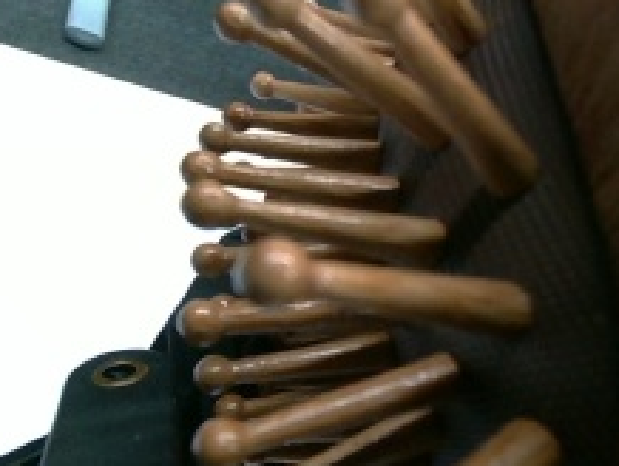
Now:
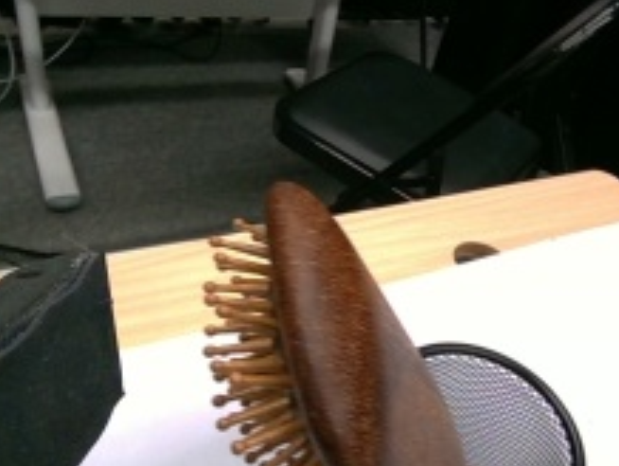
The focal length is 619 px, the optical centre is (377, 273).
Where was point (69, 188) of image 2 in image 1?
[95, 28]
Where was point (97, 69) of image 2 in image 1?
out of view
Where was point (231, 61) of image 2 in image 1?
out of view
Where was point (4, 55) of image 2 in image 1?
out of view
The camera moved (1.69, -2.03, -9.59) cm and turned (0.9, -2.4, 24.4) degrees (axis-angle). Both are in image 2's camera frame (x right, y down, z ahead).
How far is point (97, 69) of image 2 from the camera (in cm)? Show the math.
Same point in image 1: out of view, so can't triangulate
Depth: about 174.2 cm
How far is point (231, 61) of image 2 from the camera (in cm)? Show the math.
Same point in image 1: out of view, so can't triangulate
Depth: about 196.3 cm
